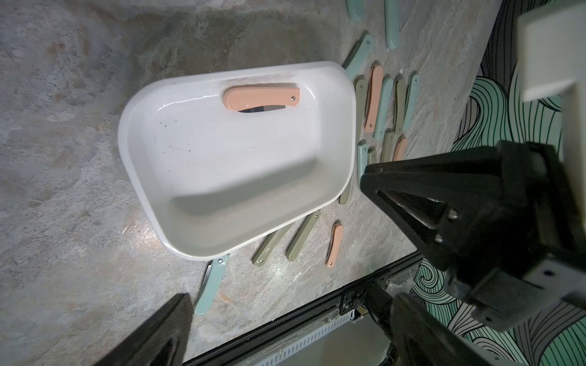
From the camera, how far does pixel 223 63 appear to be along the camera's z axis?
0.222 m

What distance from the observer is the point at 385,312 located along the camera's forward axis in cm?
49.7

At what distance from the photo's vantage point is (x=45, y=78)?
162 millimetres

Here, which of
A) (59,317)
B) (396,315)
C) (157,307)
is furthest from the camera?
(157,307)

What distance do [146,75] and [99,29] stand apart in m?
0.040

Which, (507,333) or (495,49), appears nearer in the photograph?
(495,49)

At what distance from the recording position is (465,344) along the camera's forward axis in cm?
6.4

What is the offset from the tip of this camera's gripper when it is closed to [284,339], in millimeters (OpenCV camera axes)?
(-10, 255, 342)

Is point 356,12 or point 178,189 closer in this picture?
point 178,189

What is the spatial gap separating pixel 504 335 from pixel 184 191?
0.887m

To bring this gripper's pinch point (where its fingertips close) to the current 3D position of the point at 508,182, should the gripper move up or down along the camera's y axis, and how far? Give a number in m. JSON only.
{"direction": "up", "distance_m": 0.053}

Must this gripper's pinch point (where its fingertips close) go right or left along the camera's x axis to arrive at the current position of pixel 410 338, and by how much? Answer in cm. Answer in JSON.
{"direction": "right", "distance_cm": 4.8}

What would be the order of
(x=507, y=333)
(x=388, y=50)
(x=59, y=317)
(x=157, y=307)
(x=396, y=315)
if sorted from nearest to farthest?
(x=396, y=315) < (x=59, y=317) < (x=157, y=307) < (x=388, y=50) < (x=507, y=333)

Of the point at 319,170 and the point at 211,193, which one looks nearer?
the point at 211,193

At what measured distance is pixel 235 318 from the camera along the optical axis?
352 mm

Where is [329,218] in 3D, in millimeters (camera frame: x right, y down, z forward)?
(79, 58, 397)

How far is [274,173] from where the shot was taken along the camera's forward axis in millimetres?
297

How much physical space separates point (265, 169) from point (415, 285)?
779 millimetres

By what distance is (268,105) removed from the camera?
0.254 m

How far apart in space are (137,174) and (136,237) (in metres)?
0.109

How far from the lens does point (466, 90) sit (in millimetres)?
520

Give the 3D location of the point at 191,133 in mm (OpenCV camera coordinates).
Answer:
(-106, -55, 225)

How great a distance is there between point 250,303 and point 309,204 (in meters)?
0.202

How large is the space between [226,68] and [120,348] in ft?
0.767

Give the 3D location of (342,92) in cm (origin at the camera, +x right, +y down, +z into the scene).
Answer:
(6.8, -11.2, 26.0)

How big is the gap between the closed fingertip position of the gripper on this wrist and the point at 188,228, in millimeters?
191

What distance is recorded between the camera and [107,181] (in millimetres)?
202
